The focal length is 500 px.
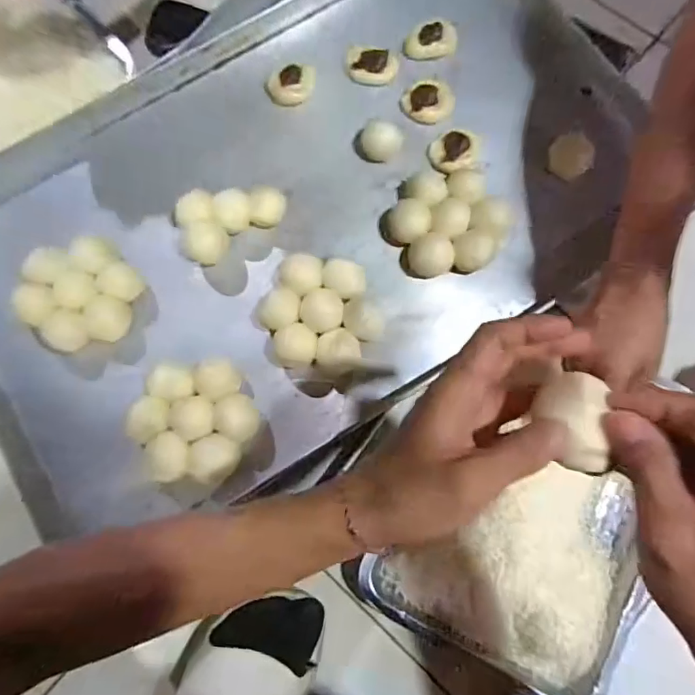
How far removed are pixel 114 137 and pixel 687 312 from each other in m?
0.704

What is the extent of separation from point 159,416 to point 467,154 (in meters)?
0.410

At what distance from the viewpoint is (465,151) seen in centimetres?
54.0

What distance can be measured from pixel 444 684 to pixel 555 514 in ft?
0.658

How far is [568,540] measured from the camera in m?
0.458

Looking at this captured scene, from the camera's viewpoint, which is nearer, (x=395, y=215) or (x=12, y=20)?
(x=395, y=215)

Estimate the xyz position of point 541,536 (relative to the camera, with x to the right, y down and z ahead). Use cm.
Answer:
(17.9, 17.5, 45.5)

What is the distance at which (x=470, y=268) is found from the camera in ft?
1.633

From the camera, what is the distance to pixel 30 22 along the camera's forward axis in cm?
63.7

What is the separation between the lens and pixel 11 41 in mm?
625

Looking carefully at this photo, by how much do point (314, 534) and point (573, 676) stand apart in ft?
1.218

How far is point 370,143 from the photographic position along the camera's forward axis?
1.792ft

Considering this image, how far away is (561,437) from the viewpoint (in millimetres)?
247

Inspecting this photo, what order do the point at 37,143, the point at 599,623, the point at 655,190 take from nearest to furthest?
the point at 655,190, the point at 599,623, the point at 37,143

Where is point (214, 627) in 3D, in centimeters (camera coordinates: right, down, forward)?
(-12.9, 27.4, 49.5)

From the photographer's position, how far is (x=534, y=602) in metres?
0.453

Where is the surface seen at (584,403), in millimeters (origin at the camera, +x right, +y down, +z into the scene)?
(120, 29, 250)

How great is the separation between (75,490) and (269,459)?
0.196 metres

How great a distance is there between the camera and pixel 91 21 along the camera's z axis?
27.29 inches

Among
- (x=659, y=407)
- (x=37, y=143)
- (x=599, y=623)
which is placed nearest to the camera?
(x=659, y=407)

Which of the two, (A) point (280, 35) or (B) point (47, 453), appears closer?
(B) point (47, 453)

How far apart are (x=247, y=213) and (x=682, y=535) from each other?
0.467 m

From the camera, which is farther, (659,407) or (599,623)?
(599,623)
